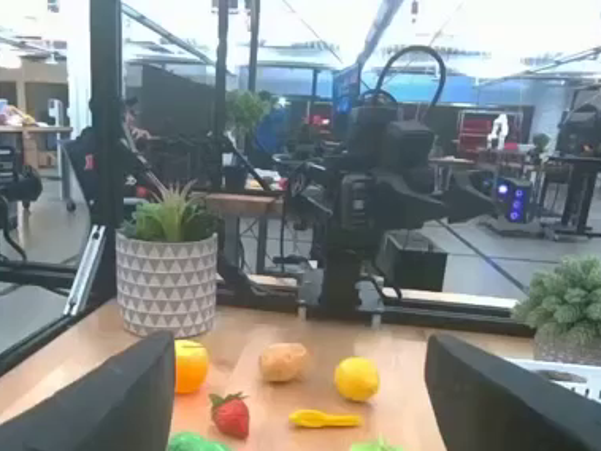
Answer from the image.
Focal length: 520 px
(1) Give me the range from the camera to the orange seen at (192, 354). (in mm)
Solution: 514 mm
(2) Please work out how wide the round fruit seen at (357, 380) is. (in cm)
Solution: 4.2 cm
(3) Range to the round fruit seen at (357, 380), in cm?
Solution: 51.0 cm
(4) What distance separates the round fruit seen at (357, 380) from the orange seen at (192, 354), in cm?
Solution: 16.5 cm
